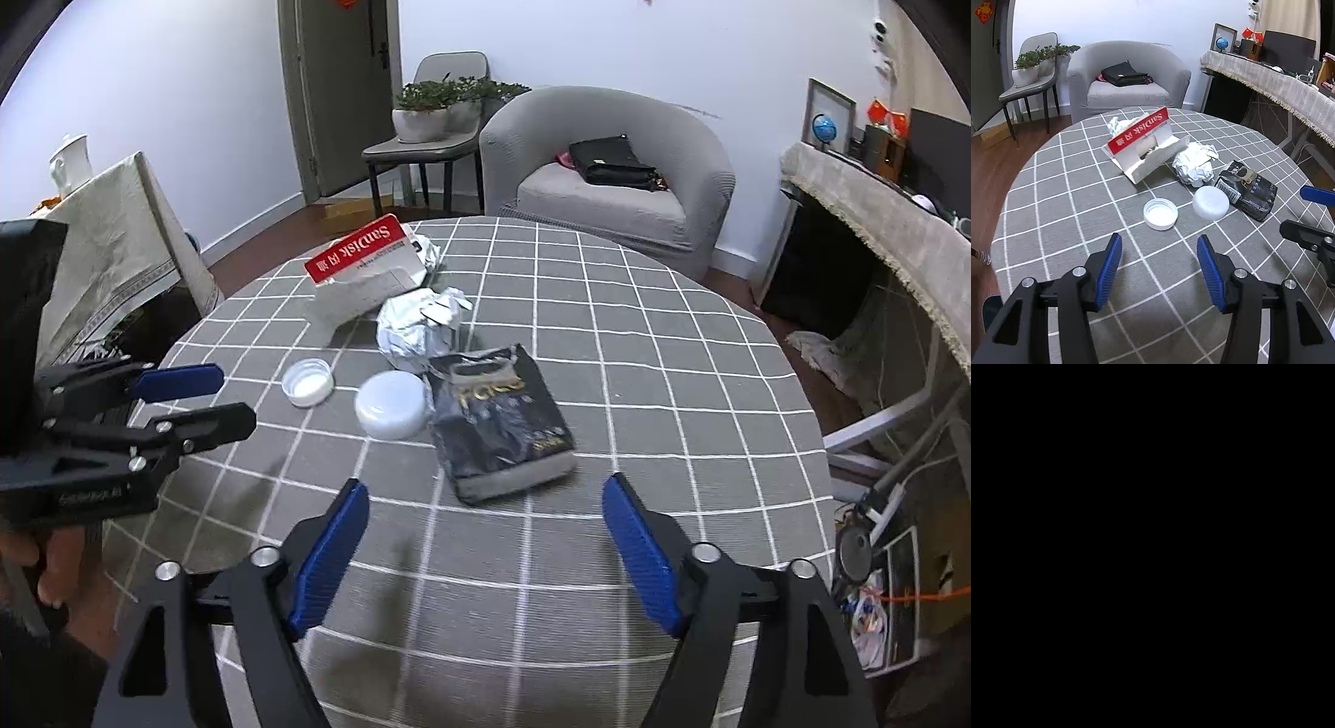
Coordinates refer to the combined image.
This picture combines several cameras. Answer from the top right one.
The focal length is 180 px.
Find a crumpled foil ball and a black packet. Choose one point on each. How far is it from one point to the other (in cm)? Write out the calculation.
Crumpled foil ball: at (1195, 166), depth: about 18.3 cm
Black packet: at (1247, 191), depth: about 17.9 cm
Gap across the image: about 6.4 cm
Depth gap = 18.3 - 17.9 = 0.4 cm
Straight-line distance = sqrt(gap across the image^2 + depth gap^2) = sqrt(6.4^2 + 0.4^2) = 6.4 cm
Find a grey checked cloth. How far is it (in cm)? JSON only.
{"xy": [1071, 202], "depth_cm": 16.6}
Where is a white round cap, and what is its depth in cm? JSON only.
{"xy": [1210, 202], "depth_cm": 17.5}
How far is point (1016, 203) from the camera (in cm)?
15.1
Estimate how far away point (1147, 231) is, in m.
0.158
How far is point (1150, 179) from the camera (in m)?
0.203
